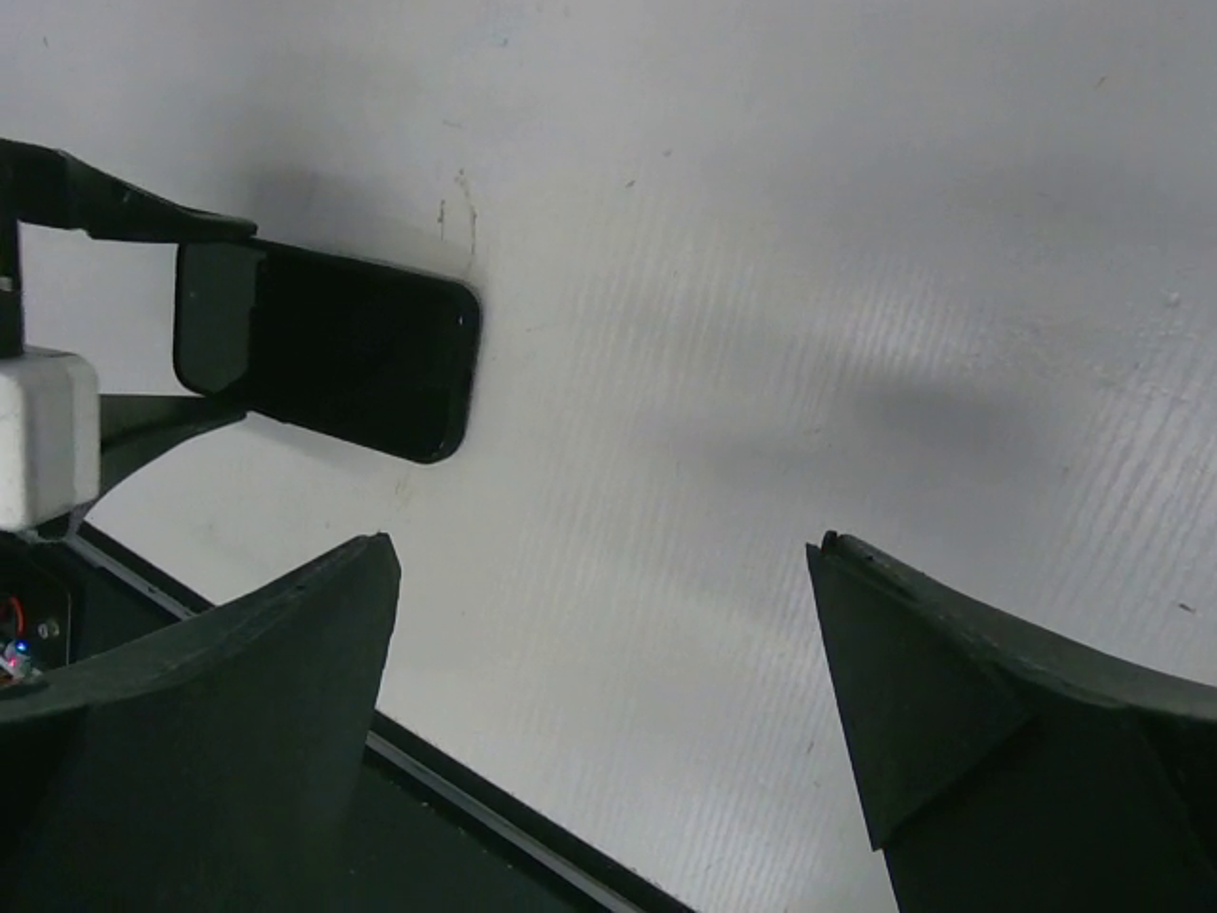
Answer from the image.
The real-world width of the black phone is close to 7.5 centimetres.
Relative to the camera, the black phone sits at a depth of 31.3 centimetres.
